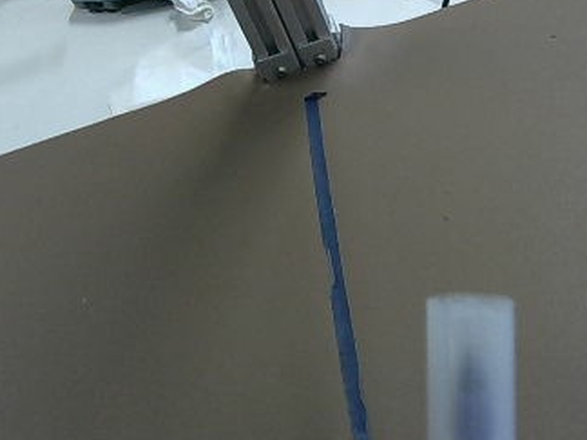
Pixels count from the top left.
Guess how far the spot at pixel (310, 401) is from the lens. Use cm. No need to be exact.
47
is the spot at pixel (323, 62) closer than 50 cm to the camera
no
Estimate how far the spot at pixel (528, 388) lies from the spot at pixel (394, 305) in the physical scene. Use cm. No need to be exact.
9
